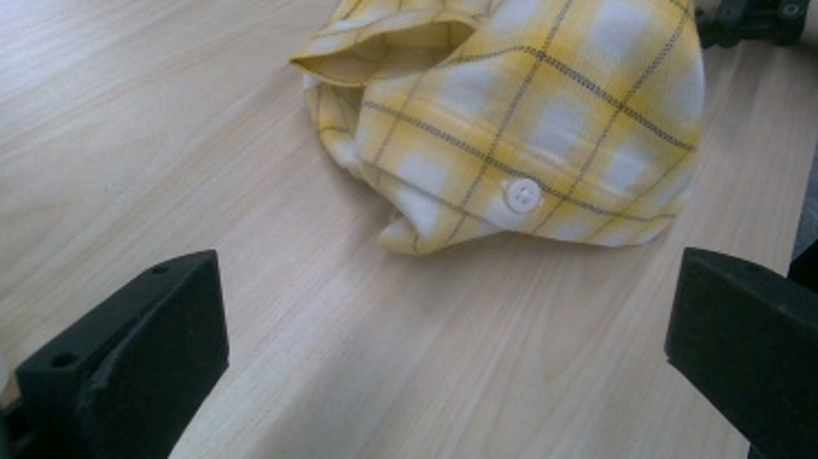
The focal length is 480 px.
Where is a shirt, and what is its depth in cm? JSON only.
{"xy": [525, 104], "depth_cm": 13.0}
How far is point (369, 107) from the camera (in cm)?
14.8
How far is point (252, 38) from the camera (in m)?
0.221
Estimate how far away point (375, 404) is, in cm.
14.9
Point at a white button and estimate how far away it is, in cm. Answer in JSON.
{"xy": [521, 195], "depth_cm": 14.1}
